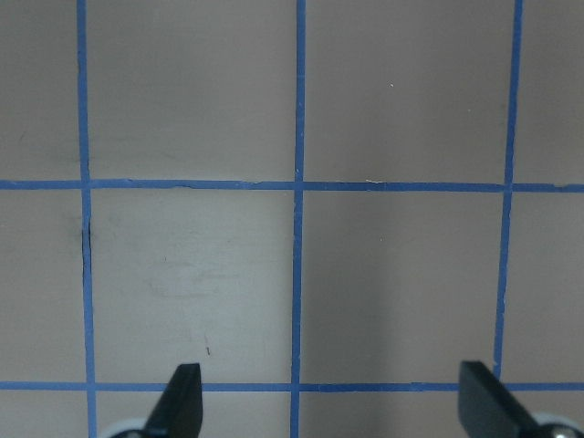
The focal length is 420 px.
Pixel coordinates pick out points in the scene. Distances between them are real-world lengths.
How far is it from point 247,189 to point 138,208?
0.414 ft

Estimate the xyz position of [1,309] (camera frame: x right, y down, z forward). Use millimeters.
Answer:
(-341, 106, 486)

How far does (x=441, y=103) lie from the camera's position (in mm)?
476

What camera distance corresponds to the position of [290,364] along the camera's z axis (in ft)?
1.635

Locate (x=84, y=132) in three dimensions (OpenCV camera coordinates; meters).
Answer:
(-0.237, -0.096, 0.471)

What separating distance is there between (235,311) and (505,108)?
0.386 m

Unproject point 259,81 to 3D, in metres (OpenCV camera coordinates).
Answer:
(-0.041, -0.152, 0.470)

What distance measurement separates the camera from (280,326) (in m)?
0.494

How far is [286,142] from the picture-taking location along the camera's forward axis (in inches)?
18.75

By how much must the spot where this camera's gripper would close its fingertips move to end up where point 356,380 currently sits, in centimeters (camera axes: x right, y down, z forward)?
(6.0, 13.5, 34.1)

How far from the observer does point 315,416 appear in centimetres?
50.4

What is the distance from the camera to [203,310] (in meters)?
0.491

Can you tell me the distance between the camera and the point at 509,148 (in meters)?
0.481

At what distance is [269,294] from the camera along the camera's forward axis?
19.32 inches

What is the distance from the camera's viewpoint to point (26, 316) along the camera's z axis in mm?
487

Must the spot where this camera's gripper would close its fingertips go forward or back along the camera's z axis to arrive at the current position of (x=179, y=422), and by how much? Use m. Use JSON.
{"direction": "back", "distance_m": 0.042}

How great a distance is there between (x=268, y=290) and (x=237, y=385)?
12.0cm

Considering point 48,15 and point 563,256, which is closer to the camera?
point 48,15

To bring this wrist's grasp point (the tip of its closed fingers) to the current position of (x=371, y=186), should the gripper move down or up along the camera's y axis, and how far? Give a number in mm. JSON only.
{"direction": "up", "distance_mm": 94}

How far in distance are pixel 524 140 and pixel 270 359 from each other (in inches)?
15.27

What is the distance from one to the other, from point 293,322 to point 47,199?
31.3 cm

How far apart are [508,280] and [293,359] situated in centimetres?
26.9

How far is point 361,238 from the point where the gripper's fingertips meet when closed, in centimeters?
33.5
